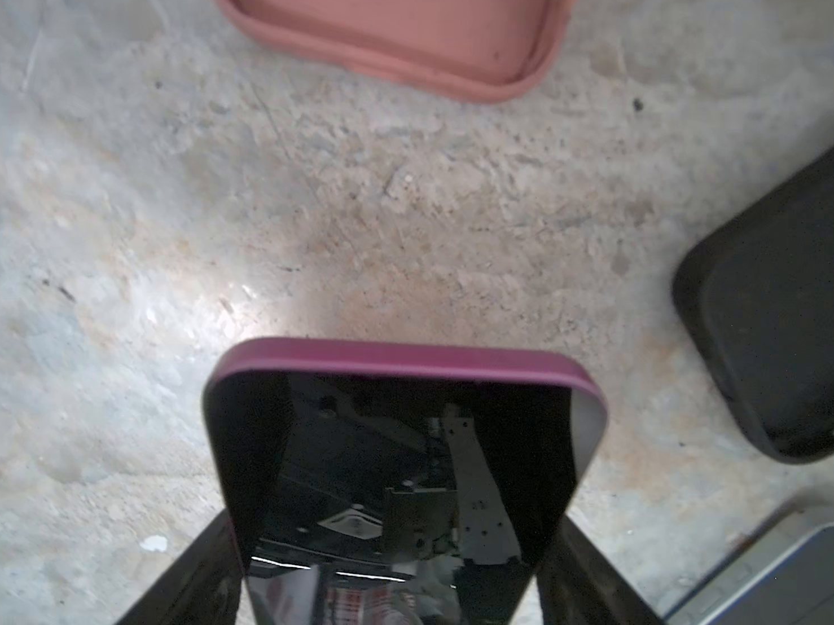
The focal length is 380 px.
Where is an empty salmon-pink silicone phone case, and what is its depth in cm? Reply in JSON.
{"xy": [386, 6], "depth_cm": 8.4}
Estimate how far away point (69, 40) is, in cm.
8.5
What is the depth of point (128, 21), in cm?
8.4
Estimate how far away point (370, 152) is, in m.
0.09
